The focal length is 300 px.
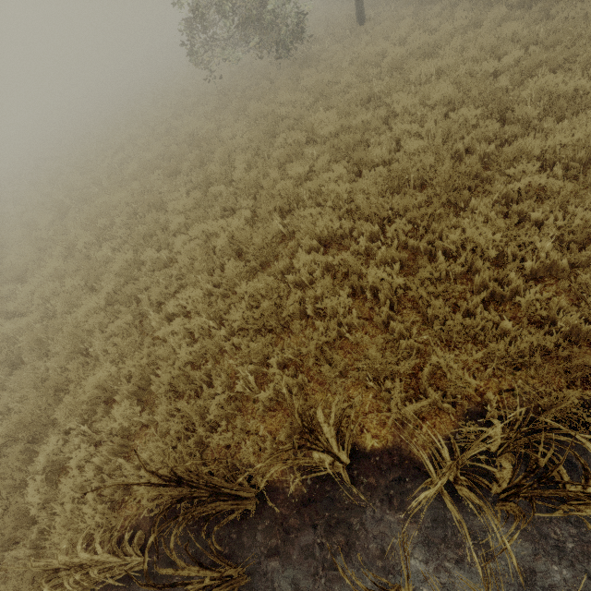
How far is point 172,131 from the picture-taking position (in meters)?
15.7

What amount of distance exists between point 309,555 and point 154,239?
756 centimetres

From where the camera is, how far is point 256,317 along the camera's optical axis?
4.99 meters

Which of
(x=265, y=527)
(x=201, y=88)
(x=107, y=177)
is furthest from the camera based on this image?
(x=201, y=88)

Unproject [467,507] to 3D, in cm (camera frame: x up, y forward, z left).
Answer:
(-208, 290, -169)

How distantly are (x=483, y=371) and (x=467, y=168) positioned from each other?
367cm

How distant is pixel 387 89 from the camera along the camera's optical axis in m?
8.14

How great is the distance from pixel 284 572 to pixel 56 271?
10.1m

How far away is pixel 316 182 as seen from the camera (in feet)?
21.4

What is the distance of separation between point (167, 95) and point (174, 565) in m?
28.5

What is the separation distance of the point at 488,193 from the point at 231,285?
4877 millimetres

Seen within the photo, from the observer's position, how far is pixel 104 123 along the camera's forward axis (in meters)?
25.1

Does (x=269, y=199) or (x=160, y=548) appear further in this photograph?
(x=269, y=199)

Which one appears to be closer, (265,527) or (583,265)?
(265,527)

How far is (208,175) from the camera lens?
917 centimetres

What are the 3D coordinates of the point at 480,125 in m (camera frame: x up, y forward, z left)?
(3.32, 5.76, -3.61)

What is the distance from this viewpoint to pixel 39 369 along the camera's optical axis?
6.51 meters

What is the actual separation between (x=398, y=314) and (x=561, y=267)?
2061 mm

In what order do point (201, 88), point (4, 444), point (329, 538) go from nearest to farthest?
point (329, 538) → point (4, 444) → point (201, 88)

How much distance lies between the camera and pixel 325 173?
6754mm

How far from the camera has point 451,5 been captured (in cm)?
1161

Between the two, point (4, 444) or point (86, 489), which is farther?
point (4, 444)

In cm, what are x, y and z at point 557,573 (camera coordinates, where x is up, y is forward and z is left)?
(-234, 249, -220)
